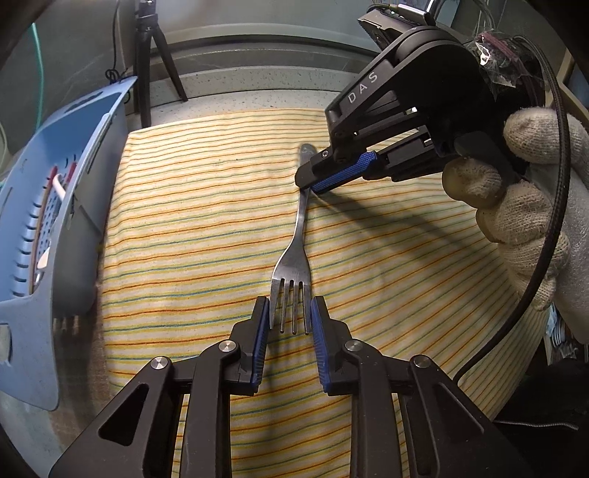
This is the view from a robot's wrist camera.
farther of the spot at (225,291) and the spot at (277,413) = the spot at (225,291)
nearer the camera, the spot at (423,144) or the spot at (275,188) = the spot at (423,144)
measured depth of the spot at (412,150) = 13 centimeters
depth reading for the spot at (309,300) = 13 centimeters
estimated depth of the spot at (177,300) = 12 centimeters
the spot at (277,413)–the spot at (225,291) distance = 8 centimeters
